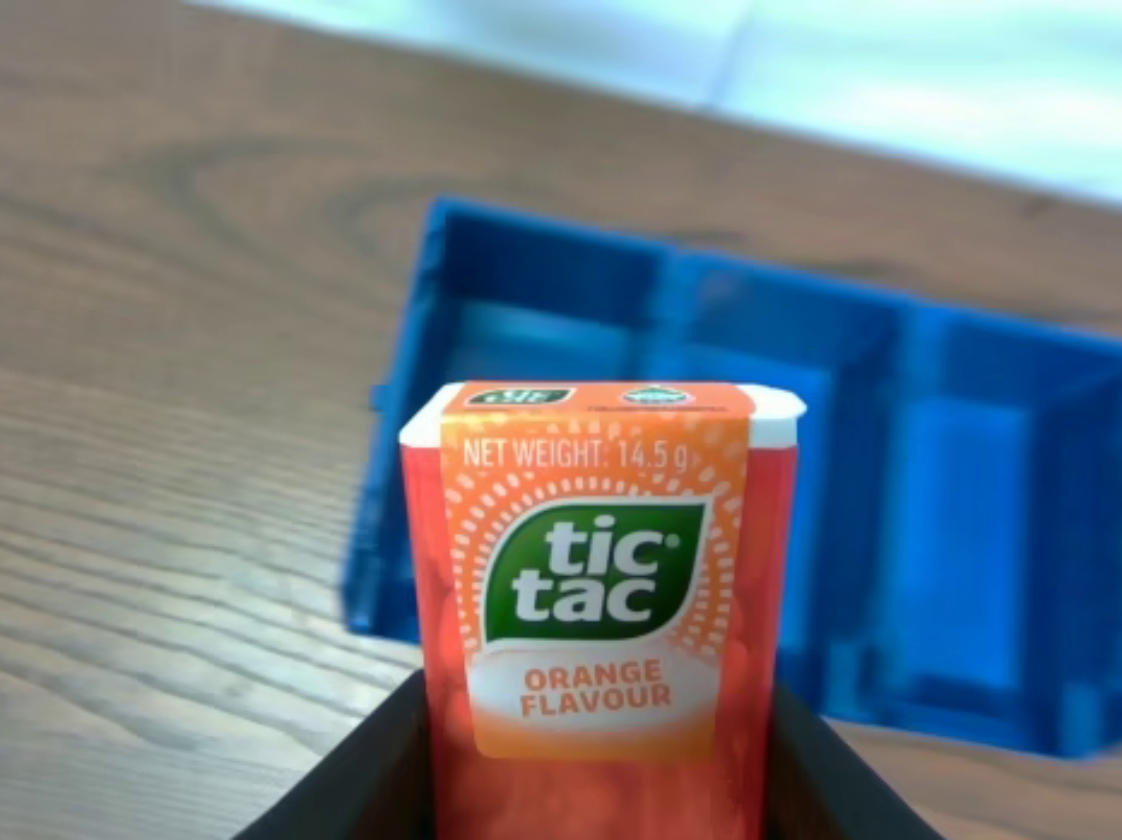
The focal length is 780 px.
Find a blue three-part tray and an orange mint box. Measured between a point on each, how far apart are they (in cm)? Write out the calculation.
Blue three-part tray: pixel (971, 605), depth ≈ 36.4 cm
Orange mint box: pixel (603, 489), depth ≈ 7.3 cm
Gap in the image plane ≈ 19.5 cm
Depth gap = 36.4 − 7.3 = 29.1 cm
Total distance = √(gap in the image plane² + depth gap²) = √(19.5² + 29.1²) = 35.0 cm
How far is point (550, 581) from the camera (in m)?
0.075
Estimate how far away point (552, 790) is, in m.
0.080
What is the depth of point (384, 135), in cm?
39.5
